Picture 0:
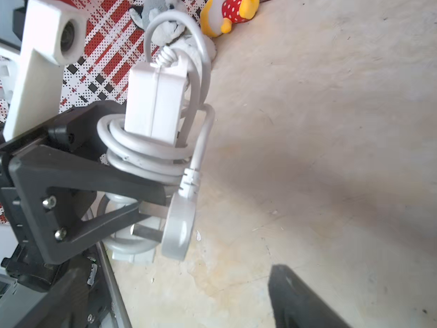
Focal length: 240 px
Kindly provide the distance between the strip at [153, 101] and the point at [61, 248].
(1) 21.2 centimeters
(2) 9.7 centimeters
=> (2) 9.7 centimeters
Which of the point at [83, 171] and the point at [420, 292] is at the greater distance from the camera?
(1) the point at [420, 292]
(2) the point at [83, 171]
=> (1) the point at [420, 292]
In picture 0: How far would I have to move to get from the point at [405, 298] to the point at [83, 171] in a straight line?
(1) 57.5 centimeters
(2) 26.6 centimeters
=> (2) 26.6 centimeters
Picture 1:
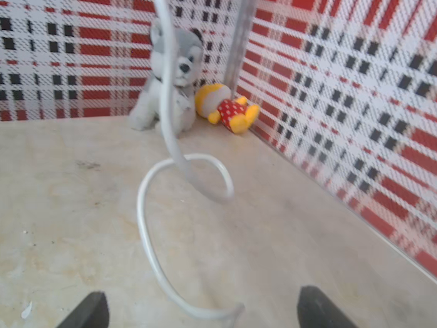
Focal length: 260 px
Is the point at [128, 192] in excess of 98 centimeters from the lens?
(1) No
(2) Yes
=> (1) No
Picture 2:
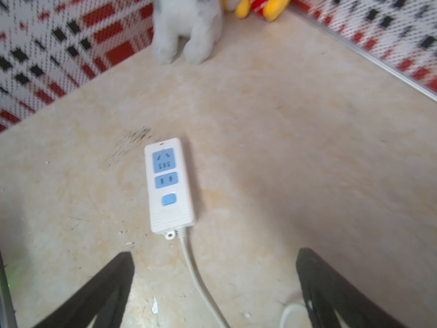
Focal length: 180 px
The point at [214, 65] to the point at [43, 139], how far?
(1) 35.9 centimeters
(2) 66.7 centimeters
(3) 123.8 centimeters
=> (1) 35.9 centimeters
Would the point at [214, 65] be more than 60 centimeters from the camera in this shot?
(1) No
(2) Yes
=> (1) No
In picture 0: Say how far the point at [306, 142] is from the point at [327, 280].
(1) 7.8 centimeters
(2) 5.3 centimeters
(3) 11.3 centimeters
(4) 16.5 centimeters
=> (4) 16.5 centimeters
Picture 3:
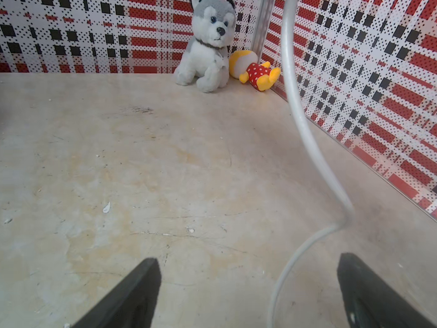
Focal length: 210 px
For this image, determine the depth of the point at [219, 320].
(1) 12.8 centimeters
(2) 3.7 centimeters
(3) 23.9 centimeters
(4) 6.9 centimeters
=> (3) 23.9 centimeters
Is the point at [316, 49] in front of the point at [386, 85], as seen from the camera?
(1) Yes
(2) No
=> (2) No
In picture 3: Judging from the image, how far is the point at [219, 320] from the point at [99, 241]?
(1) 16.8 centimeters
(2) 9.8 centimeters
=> (1) 16.8 centimeters
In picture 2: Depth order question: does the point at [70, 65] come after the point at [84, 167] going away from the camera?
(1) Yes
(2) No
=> (1) Yes
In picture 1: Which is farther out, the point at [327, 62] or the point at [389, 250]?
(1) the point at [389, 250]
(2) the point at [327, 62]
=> (2) the point at [327, 62]
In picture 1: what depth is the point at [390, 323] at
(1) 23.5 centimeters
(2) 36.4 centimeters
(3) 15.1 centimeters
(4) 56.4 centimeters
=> (2) 36.4 centimeters
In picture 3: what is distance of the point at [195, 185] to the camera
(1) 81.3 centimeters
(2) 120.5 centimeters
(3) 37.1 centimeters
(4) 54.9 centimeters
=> (3) 37.1 centimeters
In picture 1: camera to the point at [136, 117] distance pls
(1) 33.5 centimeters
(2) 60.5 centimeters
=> (2) 60.5 centimeters
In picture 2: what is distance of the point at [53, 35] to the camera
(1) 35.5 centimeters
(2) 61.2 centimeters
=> (1) 35.5 centimeters
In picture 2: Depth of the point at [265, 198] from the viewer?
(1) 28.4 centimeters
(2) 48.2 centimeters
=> (1) 28.4 centimeters
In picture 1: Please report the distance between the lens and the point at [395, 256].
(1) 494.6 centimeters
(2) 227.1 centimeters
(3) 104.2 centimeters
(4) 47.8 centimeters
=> (4) 47.8 centimeters
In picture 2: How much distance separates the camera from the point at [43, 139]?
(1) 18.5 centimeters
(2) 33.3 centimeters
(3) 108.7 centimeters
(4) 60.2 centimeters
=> (2) 33.3 centimeters
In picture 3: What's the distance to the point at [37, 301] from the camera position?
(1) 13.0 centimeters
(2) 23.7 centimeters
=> (2) 23.7 centimeters
